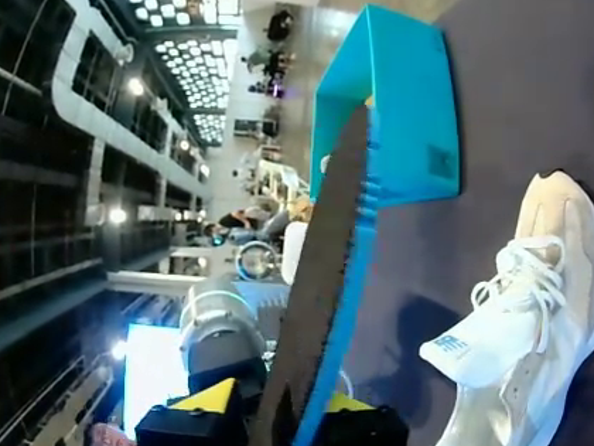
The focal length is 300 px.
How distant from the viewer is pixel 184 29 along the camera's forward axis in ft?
19.762

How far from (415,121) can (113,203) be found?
24.020 feet

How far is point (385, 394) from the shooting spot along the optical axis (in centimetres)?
49.6

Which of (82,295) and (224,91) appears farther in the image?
(224,91)

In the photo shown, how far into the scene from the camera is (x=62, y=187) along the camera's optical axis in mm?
4451

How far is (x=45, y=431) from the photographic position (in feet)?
9.318

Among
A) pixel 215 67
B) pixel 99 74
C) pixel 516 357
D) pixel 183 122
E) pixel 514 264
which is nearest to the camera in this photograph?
pixel 516 357

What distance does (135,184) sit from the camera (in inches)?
272.23

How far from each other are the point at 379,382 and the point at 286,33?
7423 millimetres

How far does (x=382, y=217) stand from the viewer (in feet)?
2.061

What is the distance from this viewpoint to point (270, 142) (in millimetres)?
7076

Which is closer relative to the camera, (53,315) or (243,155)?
(53,315)

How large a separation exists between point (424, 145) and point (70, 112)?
6.156 m

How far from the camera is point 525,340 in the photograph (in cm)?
14.1

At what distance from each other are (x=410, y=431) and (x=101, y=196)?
7.128 metres

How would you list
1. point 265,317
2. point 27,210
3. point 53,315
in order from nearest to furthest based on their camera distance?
point 265,317 < point 27,210 < point 53,315

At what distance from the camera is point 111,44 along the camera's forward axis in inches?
194.11

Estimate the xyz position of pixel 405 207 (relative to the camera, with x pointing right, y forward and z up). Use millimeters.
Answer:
(204, 537, 34)

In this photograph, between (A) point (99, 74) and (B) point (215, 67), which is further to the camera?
(B) point (215, 67)

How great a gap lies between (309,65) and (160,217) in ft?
17.249

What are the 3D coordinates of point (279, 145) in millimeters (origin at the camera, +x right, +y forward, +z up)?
(-390, 6842, 1840)

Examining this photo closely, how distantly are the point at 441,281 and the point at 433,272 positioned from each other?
1.08 inches

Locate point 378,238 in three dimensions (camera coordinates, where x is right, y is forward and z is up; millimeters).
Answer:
(178, 637, -31)
